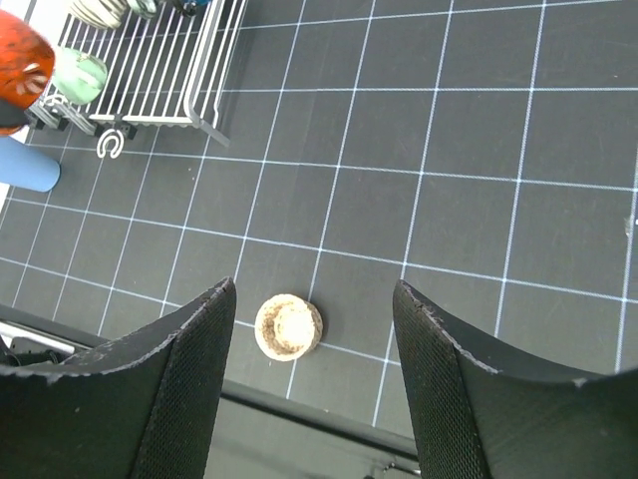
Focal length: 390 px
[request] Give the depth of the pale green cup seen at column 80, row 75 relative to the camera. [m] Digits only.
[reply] 0.584
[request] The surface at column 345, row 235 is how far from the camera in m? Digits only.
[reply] 0.474
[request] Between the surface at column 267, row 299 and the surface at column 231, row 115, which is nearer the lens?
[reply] surface at column 267, row 299
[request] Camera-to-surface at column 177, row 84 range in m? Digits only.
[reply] 0.620
